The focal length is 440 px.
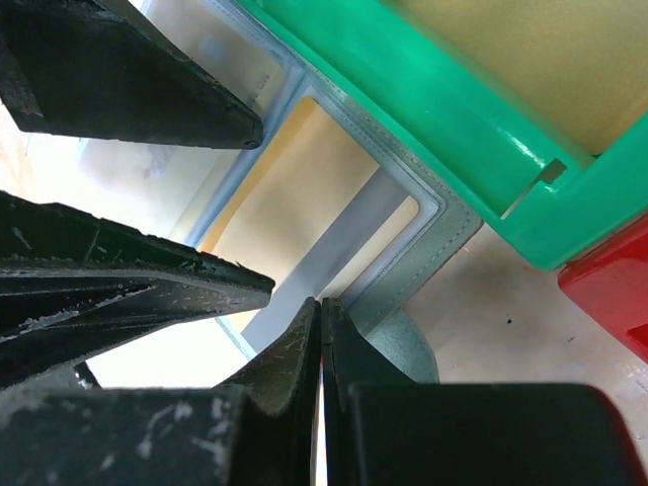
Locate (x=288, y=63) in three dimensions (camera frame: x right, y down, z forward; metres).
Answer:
(-0.012, -0.062, 0.152)

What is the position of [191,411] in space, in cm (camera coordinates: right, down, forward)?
(-1.0, 1.3, 3.3)

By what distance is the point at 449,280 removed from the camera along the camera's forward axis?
13.5 cm

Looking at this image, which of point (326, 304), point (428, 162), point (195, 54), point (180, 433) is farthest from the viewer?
point (195, 54)

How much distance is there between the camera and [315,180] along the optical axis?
0.489 ft

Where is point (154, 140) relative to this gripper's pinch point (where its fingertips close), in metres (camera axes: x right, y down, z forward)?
(-0.058, -0.057, 0.002)

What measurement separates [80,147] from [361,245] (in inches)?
6.39

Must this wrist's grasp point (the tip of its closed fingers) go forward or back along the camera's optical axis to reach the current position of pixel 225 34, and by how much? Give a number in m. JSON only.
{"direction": "forward", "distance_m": 0.019}

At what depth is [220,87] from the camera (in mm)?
138

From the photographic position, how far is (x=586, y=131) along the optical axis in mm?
109

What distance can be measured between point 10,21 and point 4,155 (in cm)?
18.1

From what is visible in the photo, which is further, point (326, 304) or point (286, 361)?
point (326, 304)

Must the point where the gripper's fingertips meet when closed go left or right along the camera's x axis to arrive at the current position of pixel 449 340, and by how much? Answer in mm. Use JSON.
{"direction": "right", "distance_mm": 39}

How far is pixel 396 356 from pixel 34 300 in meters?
0.10

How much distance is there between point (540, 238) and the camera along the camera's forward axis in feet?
0.28

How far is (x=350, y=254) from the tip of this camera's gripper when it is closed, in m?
0.02

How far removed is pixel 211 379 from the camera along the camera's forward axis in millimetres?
192

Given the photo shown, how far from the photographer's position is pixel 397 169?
135 mm

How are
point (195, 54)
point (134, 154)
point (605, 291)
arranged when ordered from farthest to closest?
1. point (134, 154)
2. point (195, 54)
3. point (605, 291)

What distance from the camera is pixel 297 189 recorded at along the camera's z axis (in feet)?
0.50

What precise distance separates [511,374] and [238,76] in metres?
0.14

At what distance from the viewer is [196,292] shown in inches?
4.28

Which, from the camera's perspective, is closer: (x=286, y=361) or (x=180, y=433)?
(x=180, y=433)

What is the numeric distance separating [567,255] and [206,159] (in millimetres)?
138

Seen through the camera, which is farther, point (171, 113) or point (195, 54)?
point (195, 54)

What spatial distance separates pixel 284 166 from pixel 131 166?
9.0 centimetres

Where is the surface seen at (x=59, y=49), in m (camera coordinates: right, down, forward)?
(-0.071, -0.052, 0.119)
